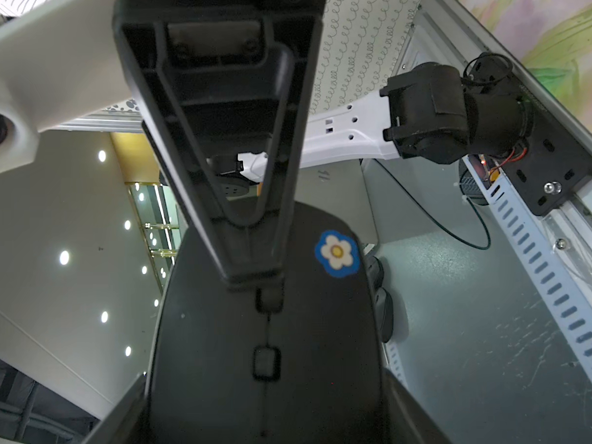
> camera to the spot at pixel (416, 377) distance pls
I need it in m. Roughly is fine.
0.61 m
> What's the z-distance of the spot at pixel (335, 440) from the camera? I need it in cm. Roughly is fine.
8 cm
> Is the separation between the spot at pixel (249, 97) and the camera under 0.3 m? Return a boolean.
true
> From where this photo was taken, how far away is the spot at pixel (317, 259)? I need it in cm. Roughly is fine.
9 cm
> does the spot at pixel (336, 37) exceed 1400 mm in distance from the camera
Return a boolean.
false
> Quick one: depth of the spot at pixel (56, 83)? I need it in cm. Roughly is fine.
11 cm
